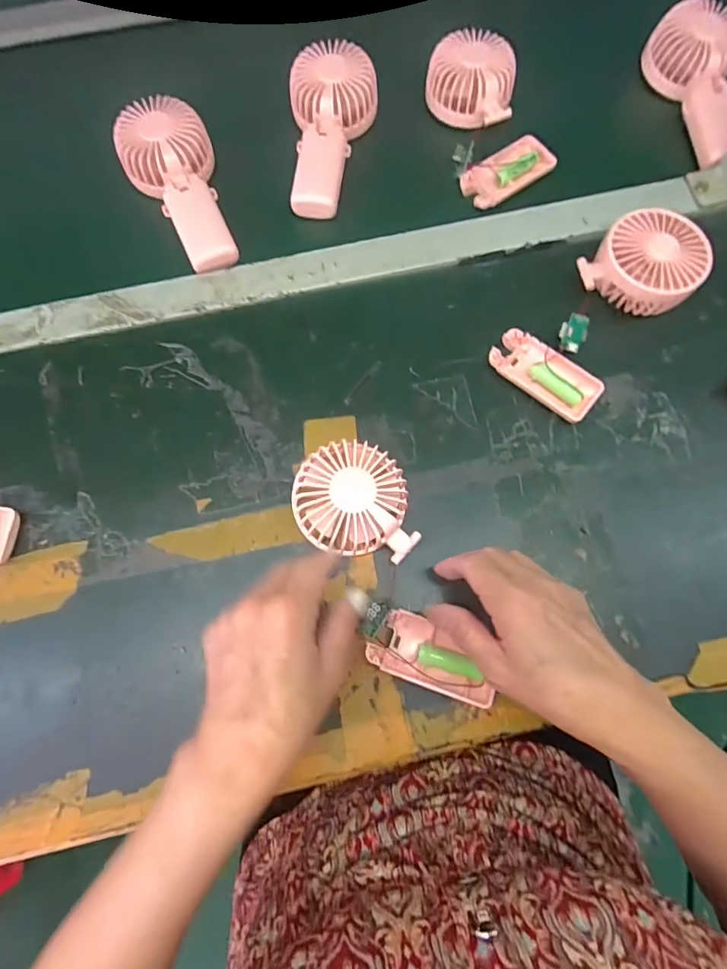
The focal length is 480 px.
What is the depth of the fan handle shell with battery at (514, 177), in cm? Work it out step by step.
Edges: (464, 197), (547, 148)
Real size ~ 9.5 cm
Apparent size = sqrt((547 - 464)**2 + (197 - 148)**2) = 96 px
Distance = focal length * real size / apparent size = 480 * 9.5 / 96 = 47.5 cm
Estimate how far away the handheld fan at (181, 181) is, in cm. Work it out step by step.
Edges: (144, 98), (213, 271)
Real size ~ 17.6 cm
Apparent size = sqrt((213 - 144)**2 + (271 - 98)**2) = 186 px
Distance = focal length * real size / apparent size = 480 * 17.6 / 186 = 45.4 cm
